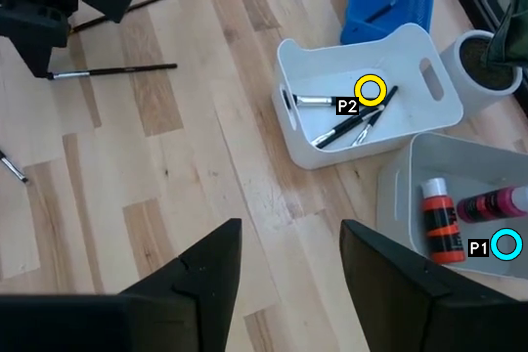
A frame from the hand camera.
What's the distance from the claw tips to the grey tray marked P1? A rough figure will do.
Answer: The Euclidean distance from the gripper fingertips to the grey tray marked P1 is 43 centimeters.
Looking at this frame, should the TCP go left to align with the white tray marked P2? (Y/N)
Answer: N.
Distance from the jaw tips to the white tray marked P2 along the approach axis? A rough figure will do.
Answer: Measured along the approach axis, the fingertips are short of the white tray marked P2 by 36 centimeters.
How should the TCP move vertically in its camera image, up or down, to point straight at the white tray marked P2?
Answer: For the jaws to point directly at the white tray marked P2, the camera frame direction is up.
